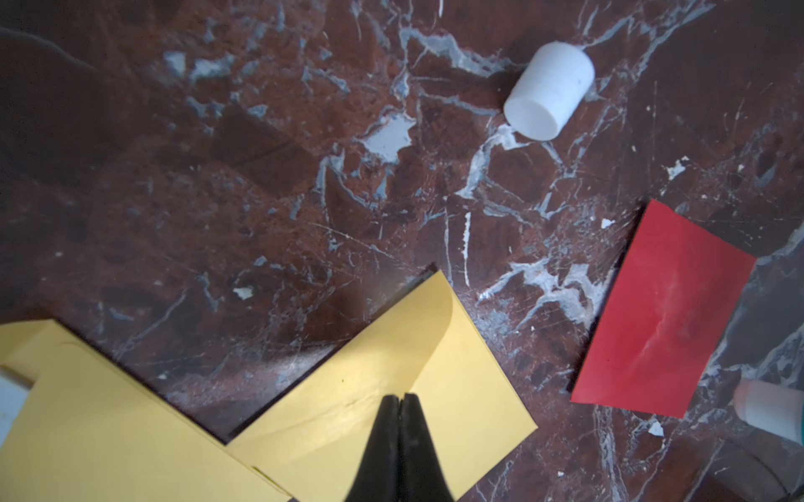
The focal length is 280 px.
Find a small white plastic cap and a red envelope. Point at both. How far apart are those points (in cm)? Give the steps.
Small white plastic cap: at (557, 79), depth ≈ 9.9 cm
Red envelope: at (685, 272), depth ≈ 16.1 cm
Difference in the image plane ≈ 12.9 cm
Depth difference = 16.1 − 9.9 = 6.2 cm
Distance = √(difference in the image plane² + depth difference²) = √(12.9² + 6.2²) = 14.3 cm
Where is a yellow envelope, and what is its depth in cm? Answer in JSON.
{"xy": [422, 352], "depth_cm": 13.1}
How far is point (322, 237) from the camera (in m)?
0.110
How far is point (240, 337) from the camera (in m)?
0.109
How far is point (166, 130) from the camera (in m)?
0.091
